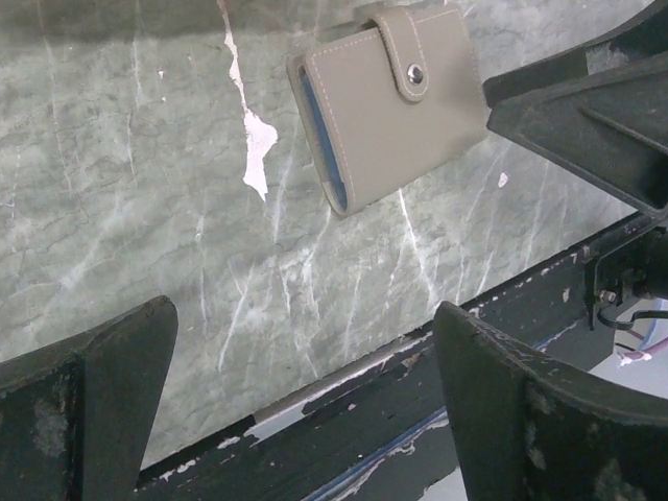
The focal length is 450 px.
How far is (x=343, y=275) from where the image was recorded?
0.790ft

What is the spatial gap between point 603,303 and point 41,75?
42.2 centimetres

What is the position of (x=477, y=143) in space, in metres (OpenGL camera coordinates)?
(0.081, 0.060, -0.256)

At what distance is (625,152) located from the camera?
0.194 meters

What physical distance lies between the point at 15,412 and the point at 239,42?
164 millimetres

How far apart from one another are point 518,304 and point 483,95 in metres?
0.161

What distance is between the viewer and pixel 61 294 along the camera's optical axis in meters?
0.166

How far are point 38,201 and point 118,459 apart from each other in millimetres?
100

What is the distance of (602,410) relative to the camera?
2.44 inches

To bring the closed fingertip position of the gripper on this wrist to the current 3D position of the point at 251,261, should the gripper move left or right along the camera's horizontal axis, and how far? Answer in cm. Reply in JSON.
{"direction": "left", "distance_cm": 2.8}

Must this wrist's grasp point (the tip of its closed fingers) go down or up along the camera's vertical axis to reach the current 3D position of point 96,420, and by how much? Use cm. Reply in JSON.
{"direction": "down", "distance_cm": 1.8}

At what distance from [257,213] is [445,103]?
113mm

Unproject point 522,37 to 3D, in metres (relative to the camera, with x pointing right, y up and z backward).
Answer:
(0.119, 0.135, -0.288)

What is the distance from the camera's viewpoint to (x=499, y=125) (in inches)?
7.84

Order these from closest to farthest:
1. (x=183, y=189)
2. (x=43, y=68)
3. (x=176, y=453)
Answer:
(x=43, y=68)
(x=183, y=189)
(x=176, y=453)

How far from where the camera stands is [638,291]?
416 millimetres

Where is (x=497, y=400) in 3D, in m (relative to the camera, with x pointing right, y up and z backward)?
(0.034, -0.031, -0.094)

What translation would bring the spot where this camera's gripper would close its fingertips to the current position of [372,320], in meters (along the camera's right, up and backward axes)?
(0.032, -0.022, -0.109)

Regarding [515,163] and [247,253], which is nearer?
[247,253]

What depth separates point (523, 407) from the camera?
3.24 inches

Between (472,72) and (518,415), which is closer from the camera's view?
(518,415)

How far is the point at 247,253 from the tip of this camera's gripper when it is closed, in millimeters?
67

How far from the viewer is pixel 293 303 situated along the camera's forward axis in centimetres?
22.6

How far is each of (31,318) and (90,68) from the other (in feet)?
0.308

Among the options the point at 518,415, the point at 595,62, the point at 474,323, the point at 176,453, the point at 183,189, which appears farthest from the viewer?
the point at 595,62

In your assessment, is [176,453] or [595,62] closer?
[176,453]

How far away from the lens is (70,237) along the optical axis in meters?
0.165
